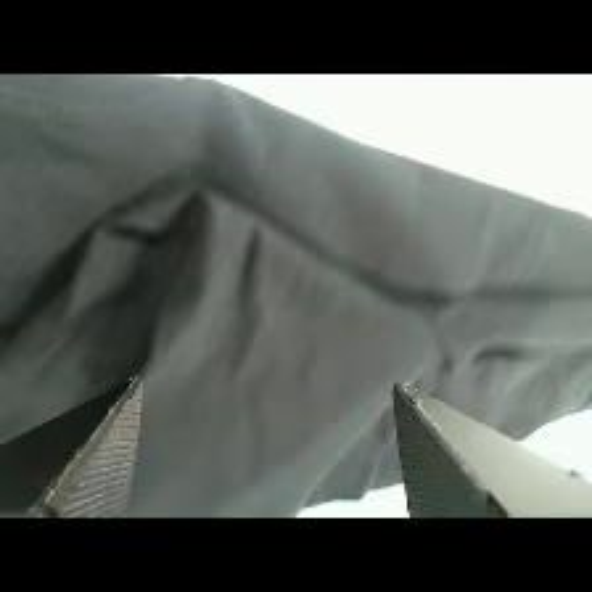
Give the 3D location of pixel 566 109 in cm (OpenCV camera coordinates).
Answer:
(17.7, -12.0, 38.6)

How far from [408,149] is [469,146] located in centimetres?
5.1

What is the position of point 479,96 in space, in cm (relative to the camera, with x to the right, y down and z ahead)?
(10.3, -10.7, 32.2)

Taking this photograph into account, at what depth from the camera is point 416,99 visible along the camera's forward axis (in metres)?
0.29

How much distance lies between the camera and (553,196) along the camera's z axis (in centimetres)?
40.8

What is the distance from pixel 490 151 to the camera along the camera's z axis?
1.126 ft

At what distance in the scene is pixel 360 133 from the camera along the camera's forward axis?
0.27 meters

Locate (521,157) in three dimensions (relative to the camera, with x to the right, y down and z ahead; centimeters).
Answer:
(14.3, -8.7, 36.8)

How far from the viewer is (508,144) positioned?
354 millimetres

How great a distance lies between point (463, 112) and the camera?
317 mm

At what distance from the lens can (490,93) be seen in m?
0.33

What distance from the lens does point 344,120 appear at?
0.26m

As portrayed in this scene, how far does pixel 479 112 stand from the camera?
1.069 ft
